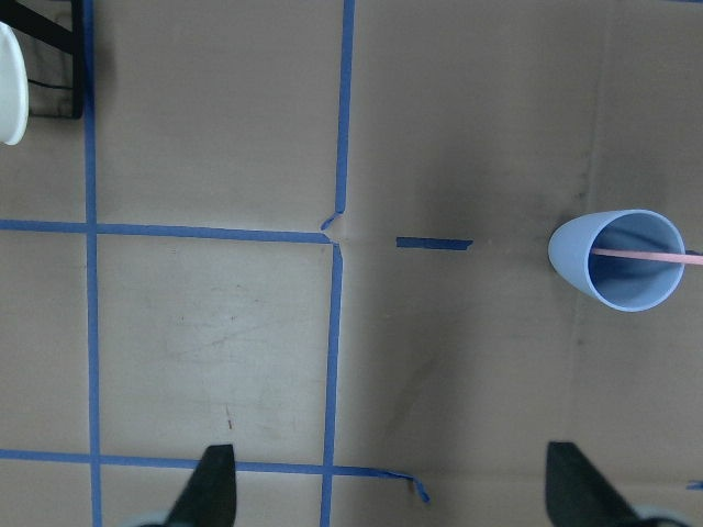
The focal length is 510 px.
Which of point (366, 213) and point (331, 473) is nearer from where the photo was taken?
point (366, 213)

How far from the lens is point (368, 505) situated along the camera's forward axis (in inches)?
20.86

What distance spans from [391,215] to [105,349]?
31.4cm

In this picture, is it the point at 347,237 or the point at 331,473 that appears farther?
the point at 331,473

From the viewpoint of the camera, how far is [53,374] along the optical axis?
0.512m

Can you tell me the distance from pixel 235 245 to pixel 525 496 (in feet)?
1.293

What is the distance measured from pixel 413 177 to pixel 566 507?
38.2 centimetres

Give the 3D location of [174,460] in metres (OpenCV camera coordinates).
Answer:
(-0.188, 0.204, 0.524)

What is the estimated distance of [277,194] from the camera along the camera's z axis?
488mm

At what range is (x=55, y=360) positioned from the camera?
20.06 inches

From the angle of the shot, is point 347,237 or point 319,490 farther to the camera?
point 319,490

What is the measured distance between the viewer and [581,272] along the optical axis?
1.322ft

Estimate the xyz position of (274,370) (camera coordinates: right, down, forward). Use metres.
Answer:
(-0.083, 0.108, 0.511)

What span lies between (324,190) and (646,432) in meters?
0.409

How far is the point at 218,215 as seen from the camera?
49.1cm

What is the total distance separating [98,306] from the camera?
0.502m

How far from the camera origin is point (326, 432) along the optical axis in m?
0.519

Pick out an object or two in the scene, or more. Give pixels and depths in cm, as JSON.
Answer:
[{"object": "cup", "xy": [572, 254], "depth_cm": 42.5}]
